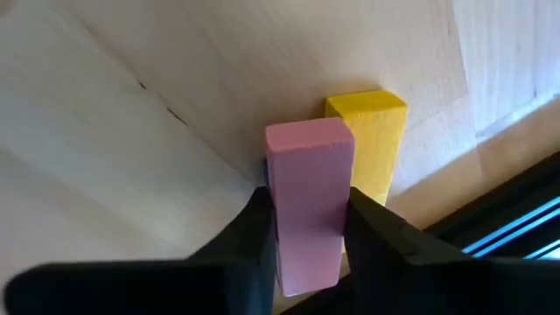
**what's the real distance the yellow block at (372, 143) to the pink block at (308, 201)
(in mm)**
It comes to 31 mm.

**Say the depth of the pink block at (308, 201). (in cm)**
Approximately 8.7 cm.

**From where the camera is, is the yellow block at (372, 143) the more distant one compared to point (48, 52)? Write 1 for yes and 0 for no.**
1

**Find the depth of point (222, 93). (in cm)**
It's roughly 9.2 cm from the lens.

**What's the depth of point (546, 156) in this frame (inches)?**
I'd estimate 6.0 in.

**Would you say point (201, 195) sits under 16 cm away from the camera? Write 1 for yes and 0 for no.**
1

